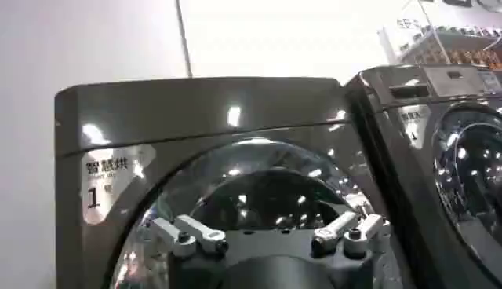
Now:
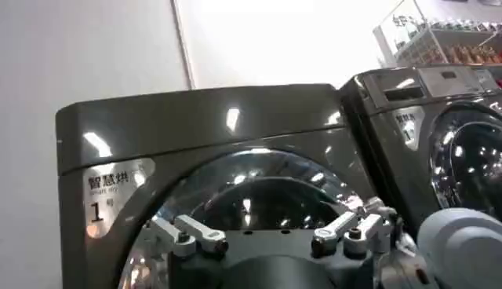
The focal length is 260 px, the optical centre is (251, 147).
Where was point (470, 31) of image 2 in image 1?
[474, 36]
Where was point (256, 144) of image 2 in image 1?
[258, 135]
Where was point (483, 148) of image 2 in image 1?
[487, 151]
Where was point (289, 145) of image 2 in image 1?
[292, 137]
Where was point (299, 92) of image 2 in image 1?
[304, 85]
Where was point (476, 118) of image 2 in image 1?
[481, 120]
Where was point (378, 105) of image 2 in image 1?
[383, 102]
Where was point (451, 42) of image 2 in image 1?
[455, 45]
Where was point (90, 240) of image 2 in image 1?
[86, 227]
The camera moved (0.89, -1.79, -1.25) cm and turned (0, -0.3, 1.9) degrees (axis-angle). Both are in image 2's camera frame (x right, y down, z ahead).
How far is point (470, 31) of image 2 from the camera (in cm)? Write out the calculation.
Same point in image 1: (474, 36)
Lens distortion: small
With the camera's turn undone = (474, 36) rotated by (0, 0.3, -1.9) degrees = (473, 28)
Disparity in x = 473 − 470 = 3 px, too small to triangulate
Estimated depth ≈ 172.3 cm
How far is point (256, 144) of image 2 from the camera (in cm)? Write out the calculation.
Same point in image 1: (258, 135)
Lens distortion: small
With the camera's turn undone = (258, 135) rotated by (0, 0.3, -1.9) degrees = (259, 135)
Disparity in y = 135 − 144 = -9 px, too small to triangulate
Estimated depth ≈ 53.9 cm
